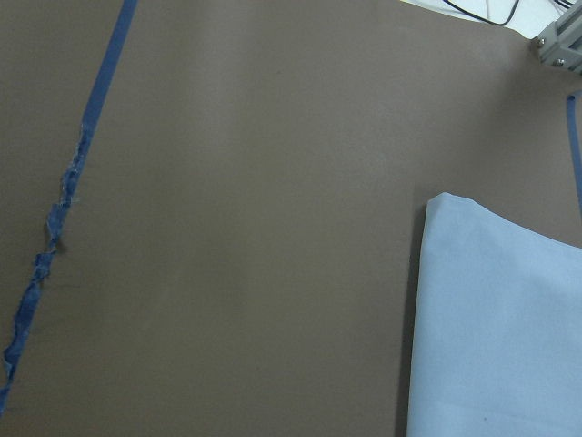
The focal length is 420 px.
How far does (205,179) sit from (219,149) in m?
0.026

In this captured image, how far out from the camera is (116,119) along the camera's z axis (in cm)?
28.8

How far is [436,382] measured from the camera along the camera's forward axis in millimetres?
276

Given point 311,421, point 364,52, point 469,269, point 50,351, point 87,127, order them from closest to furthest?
point 50,351, point 311,421, point 87,127, point 469,269, point 364,52

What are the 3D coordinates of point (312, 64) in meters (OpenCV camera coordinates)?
(0.017, -0.128, 0.345)

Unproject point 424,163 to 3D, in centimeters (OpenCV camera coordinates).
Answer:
(10.6, -4.6, 33.9)

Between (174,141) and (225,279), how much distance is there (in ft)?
0.338

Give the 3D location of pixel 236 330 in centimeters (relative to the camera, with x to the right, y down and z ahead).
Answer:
(-3.4, 6.8, 26.0)

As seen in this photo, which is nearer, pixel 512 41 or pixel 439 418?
pixel 439 418

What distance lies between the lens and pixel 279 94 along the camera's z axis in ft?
1.074

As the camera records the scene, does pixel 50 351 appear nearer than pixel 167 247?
Yes

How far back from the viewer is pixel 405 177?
1.082ft

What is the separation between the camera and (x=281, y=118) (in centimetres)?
32.0

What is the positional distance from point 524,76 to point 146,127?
34.7cm

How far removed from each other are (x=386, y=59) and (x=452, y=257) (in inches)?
7.03

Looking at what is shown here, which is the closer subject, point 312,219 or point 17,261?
point 17,261

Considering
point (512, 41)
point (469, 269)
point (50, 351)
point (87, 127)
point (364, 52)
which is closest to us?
point (50, 351)

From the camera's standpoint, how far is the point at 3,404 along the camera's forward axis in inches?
8.62

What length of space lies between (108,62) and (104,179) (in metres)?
0.092

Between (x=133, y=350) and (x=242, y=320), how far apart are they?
6.5 cm

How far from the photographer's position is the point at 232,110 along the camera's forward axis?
1.025 feet

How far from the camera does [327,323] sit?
0.276m

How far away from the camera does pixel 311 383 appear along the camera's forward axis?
0.260m
